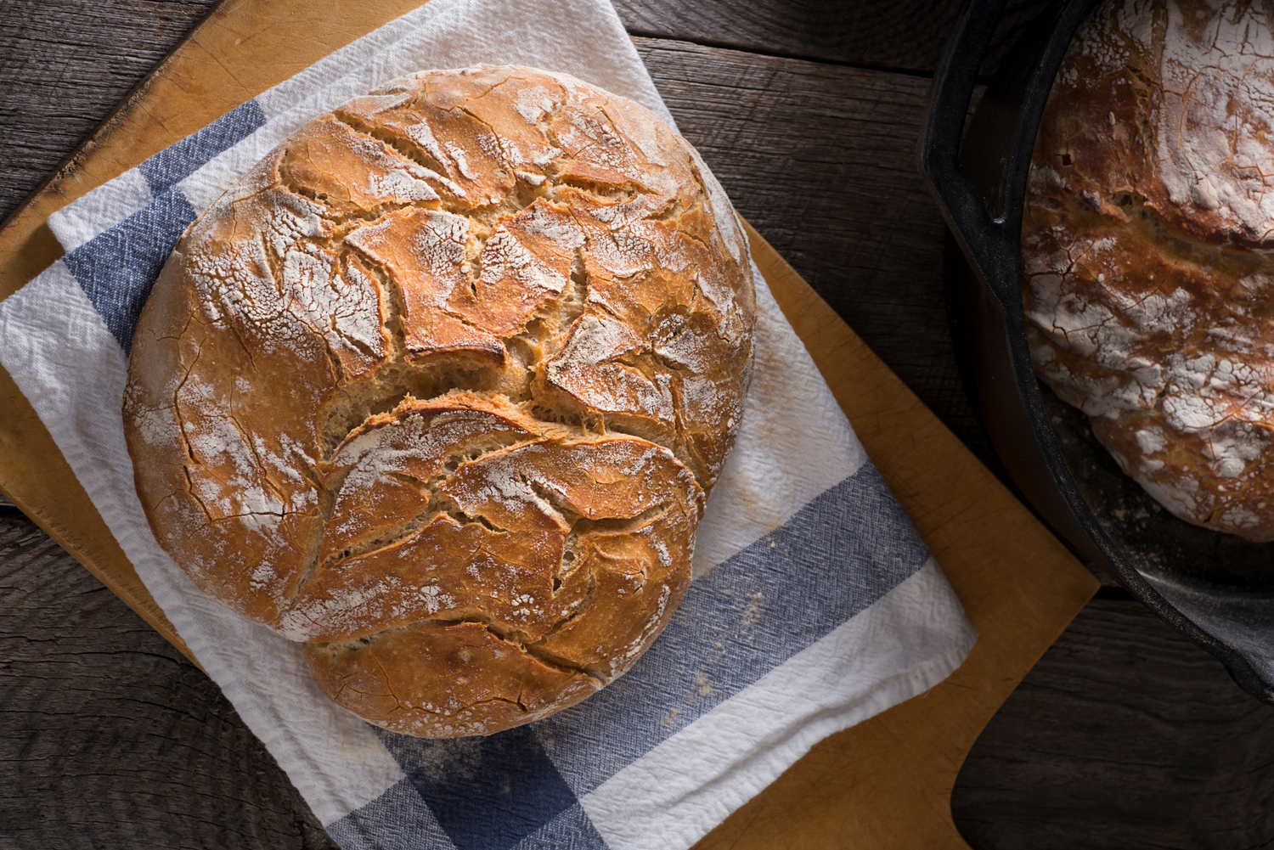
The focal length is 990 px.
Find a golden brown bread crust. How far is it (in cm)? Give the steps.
Position in the image: (451, 392)
Edge pixels: (324, 689), (578, 81)
Size in pixels = √((578 - 324)² + (689 - 81)²) = 659 px
True size ≈ 23.5 cm
Depth = focal length × true size / size in pixels = 990 × 23.5 / 659 = 35.3 cm
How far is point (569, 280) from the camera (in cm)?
35.3
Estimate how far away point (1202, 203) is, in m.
0.392
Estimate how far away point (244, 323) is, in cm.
34.5
